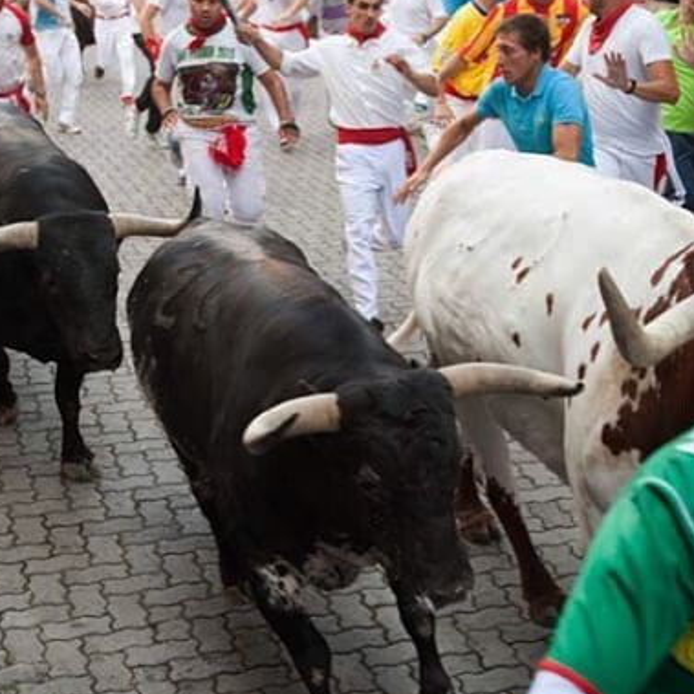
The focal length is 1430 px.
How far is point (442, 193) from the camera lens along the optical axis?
5.85m

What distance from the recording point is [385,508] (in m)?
3.83

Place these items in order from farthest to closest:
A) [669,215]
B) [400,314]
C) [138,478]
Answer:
[400,314]
[138,478]
[669,215]

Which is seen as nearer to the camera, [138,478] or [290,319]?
[290,319]

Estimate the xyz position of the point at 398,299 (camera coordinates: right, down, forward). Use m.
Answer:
(0.33, -0.31, 9.22)

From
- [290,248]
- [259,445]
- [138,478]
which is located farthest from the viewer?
[138,478]

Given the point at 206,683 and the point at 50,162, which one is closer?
the point at 206,683

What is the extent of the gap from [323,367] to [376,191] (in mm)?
4608

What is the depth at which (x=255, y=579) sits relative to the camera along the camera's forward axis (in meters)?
4.44

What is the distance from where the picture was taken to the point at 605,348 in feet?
13.8

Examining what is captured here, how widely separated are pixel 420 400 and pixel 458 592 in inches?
20.8

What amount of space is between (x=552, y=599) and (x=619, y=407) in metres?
1.31

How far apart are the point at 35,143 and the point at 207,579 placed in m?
2.90

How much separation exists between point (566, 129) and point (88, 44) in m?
16.0

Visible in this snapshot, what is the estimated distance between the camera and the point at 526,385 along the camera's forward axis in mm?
4145

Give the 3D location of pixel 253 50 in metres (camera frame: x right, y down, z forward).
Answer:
(-0.57, -1.82, 8.83)

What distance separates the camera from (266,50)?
8.67 m

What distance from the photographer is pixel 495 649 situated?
500 centimetres

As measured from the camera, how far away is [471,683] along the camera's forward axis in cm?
478

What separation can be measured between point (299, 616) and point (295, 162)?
9.80 meters

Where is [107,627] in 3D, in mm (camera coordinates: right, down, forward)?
(-890, 1039, 5262)

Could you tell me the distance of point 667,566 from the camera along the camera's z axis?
188 centimetres

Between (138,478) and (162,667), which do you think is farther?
(138,478)
